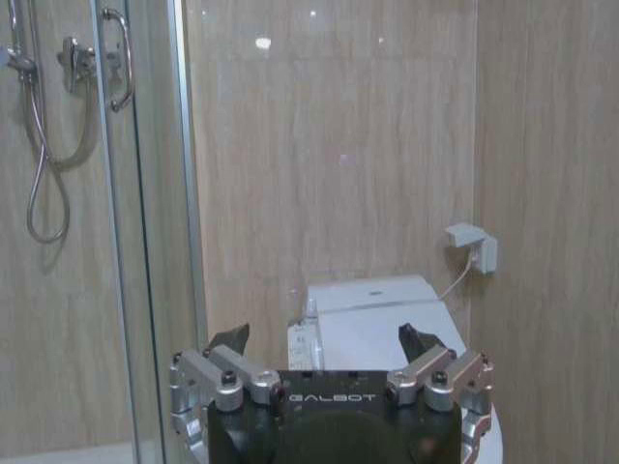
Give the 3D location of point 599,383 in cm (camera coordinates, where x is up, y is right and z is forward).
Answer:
(-27.9, 72.8, 79.7)

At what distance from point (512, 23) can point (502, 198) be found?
0.440 metres

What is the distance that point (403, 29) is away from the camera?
118.2 centimetres

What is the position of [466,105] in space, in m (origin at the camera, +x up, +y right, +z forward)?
(0.384, 0.597, 1.219)

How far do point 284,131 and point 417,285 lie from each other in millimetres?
624

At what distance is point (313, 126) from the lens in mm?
1171

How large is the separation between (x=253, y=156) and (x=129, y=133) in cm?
50.1

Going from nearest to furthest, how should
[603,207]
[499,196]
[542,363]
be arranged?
[603,207], [542,363], [499,196]

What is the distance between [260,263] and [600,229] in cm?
101.6

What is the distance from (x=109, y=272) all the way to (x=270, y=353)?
633mm

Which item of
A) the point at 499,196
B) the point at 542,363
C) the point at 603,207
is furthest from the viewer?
the point at 499,196

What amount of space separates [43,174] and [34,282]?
0.300m

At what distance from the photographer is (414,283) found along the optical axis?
105.2 centimetres

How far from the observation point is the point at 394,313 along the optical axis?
92.0 centimetres

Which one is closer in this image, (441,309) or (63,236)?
(441,309)

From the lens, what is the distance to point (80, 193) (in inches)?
44.93

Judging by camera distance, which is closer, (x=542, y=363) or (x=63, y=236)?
(x=542, y=363)

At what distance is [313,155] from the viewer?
1180mm

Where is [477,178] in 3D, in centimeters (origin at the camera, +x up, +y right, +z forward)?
(17.3, 64.1, 122.5)

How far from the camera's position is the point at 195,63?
44.99 inches

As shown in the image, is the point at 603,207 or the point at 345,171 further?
the point at 345,171

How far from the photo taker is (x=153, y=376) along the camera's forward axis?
0.835 m

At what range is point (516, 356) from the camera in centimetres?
106.6
